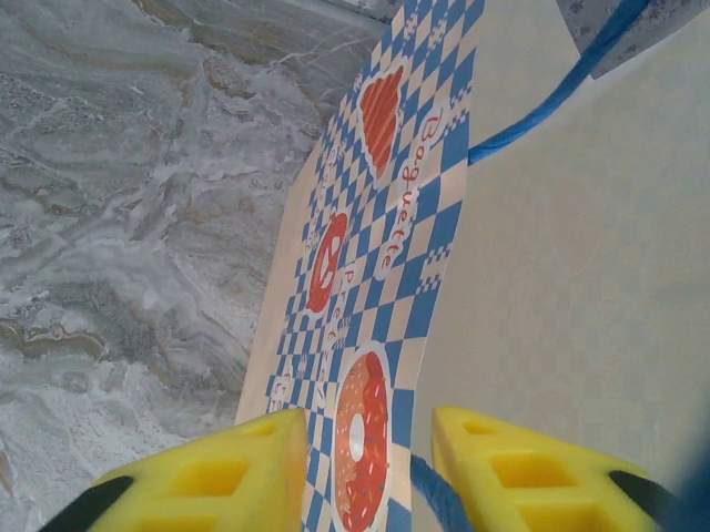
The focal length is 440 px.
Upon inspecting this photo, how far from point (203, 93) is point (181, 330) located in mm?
211

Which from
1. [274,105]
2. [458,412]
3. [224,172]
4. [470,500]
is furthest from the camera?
[274,105]

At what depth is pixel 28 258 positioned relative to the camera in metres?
0.32

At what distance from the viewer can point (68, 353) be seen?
0.32 metres

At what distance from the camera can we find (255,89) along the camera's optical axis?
40.3 centimetres

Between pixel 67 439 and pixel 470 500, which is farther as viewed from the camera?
pixel 67 439

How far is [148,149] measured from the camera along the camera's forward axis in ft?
1.19

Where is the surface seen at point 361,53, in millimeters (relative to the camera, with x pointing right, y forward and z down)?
(1, 443, -218)

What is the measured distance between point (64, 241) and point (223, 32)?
236 mm

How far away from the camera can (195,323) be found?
0.34 m

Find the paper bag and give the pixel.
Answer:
(383, 277)

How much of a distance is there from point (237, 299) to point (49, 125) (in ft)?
0.68

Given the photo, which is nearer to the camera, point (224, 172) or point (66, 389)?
point (66, 389)

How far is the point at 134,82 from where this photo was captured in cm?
37.3

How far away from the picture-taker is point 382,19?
0.47 m

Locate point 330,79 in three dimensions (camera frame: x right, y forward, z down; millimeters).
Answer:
(-30, 427, -185)

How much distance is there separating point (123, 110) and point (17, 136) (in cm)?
8.0

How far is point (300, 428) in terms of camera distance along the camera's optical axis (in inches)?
3.10
